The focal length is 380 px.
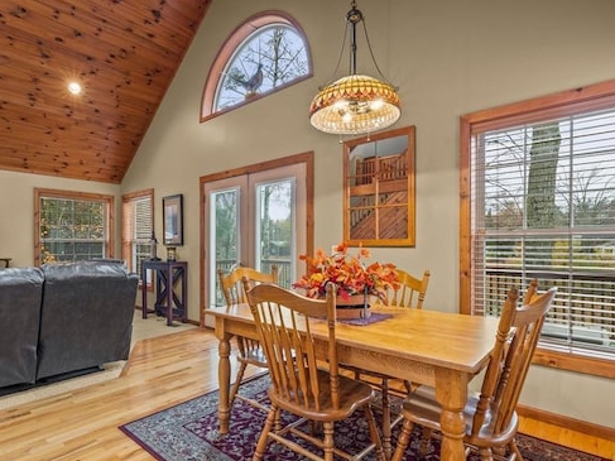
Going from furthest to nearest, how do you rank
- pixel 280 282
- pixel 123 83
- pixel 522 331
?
pixel 123 83, pixel 280 282, pixel 522 331

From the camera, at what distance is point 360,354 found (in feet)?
5.34

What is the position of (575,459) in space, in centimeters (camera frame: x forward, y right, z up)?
(202, 140, -120)

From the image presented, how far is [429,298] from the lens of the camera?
2969mm

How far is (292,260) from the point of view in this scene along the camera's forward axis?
154 inches

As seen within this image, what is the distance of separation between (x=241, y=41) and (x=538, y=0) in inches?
127

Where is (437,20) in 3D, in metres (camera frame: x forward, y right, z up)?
(2.98, 0.97, 1.57)

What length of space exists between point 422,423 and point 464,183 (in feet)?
5.98

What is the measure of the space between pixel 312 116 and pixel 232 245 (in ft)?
8.22

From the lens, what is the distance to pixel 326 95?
215cm

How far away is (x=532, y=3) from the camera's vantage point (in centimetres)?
258

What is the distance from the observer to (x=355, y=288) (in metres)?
1.95

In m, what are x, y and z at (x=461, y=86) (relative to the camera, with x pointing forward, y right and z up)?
(2.86, 1.11, 1.04)

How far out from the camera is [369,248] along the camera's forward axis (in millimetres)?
3317

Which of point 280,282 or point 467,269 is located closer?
point 467,269

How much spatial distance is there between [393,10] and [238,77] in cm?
219

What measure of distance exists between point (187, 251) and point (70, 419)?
305 cm

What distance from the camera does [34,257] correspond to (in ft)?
18.3

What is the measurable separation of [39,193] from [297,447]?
5914mm

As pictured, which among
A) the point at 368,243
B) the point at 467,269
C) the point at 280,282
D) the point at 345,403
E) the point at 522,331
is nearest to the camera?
the point at 522,331

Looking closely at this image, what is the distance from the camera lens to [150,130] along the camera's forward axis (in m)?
5.87

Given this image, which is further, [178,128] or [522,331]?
[178,128]

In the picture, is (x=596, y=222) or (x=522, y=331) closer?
(x=522, y=331)
